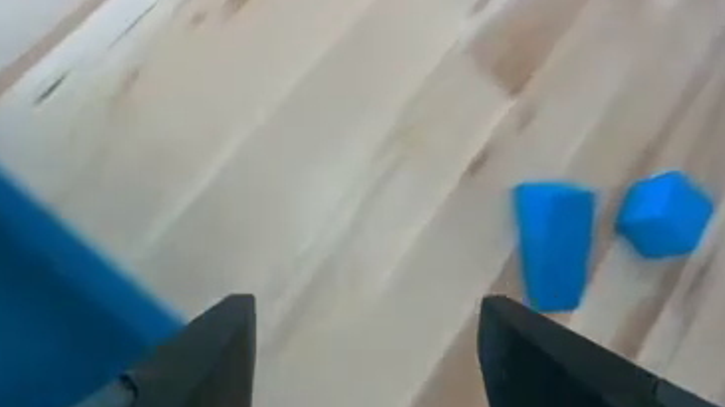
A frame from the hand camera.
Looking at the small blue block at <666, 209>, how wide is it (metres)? Approximately 0.043 meters
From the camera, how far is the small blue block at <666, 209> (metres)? Approximately 0.318 meters
